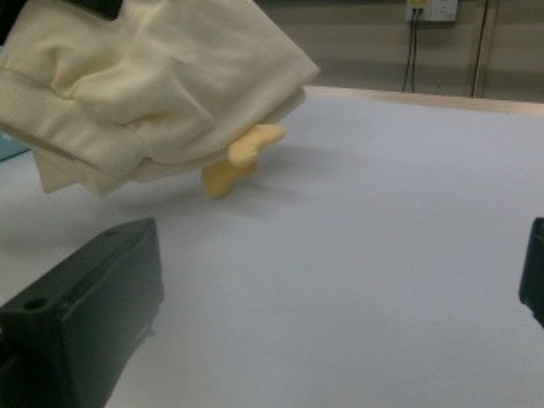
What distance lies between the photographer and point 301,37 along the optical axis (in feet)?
5.044

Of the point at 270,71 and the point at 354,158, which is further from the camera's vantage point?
the point at 354,158

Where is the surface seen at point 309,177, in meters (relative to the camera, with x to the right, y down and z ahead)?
(0.031, -0.022, 0.301)

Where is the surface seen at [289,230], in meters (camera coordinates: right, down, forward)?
(0.012, 0.017, 0.246)

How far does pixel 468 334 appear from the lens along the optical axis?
16.2cm

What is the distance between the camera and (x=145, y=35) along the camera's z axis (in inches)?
9.27

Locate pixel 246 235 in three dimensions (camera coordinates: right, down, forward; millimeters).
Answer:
(-16, 21, 248)

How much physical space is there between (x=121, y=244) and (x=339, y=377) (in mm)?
119

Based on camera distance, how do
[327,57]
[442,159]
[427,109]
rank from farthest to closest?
[327,57] → [427,109] → [442,159]

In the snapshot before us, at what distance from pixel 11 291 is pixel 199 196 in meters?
0.130

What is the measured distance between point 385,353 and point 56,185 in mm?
227

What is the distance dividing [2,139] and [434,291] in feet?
1.392

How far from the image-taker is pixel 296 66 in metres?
0.274

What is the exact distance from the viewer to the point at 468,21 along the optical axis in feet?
3.989

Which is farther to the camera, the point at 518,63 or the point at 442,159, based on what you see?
the point at 518,63

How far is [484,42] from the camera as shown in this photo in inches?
48.14

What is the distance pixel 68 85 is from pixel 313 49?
145.6 cm

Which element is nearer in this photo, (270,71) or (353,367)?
(353,367)

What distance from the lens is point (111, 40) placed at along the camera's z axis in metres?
0.237

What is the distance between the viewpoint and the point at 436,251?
20.9 centimetres

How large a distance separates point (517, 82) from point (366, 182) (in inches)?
50.89

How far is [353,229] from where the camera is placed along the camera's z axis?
237 mm

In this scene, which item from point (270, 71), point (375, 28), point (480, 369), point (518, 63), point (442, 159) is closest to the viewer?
point (480, 369)
